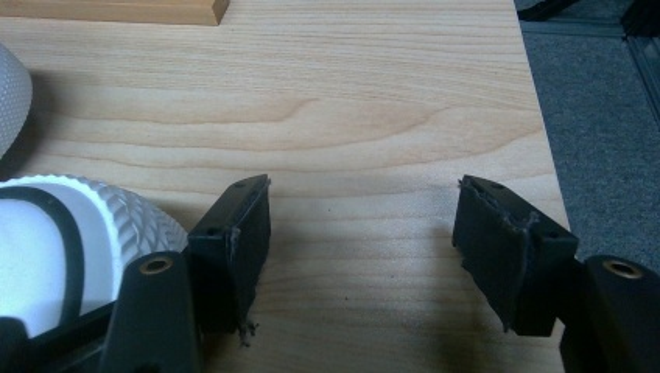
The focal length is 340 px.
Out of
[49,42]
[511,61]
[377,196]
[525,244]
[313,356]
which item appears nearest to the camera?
[525,244]

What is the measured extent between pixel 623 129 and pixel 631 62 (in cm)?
27.2

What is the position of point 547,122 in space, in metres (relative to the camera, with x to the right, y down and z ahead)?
(0.570, -0.168, 0.880)

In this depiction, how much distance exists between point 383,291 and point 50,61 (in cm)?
18.8

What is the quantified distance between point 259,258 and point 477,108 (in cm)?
10.4

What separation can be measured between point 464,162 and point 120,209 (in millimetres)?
107

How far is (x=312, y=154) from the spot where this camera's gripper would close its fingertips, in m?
0.028

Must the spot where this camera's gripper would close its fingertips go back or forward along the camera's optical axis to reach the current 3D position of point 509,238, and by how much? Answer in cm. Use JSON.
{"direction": "back", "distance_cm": 4.4}

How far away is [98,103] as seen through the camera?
0.147 metres

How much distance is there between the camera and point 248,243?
3.01 inches

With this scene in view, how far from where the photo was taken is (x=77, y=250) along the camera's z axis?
0.209ft

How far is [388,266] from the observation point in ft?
0.343

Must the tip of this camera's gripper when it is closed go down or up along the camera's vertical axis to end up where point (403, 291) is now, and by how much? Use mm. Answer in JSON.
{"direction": "down", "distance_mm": 25}

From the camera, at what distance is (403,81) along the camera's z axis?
0.472ft

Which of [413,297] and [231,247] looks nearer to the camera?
[231,247]

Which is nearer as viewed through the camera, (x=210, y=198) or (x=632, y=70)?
(x=210, y=198)

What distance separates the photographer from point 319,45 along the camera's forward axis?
158 millimetres

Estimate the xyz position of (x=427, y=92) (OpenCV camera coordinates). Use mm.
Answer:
(41, -39, 140)

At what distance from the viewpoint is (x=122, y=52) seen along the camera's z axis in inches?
6.46

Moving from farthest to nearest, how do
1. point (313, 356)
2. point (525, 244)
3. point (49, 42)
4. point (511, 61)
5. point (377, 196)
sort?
point (49, 42) → point (511, 61) → point (377, 196) → point (313, 356) → point (525, 244)

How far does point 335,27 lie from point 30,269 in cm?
15.1

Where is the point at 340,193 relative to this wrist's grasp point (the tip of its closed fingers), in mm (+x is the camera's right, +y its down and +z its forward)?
(-5, -4, 6)

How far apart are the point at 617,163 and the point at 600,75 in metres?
0.313

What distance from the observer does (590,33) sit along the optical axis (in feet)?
3.426

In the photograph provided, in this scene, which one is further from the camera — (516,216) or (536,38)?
(536,38)

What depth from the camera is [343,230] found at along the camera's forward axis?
11.1cm

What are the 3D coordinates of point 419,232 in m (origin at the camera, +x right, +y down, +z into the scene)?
(0.029, 0.015, 0.110)
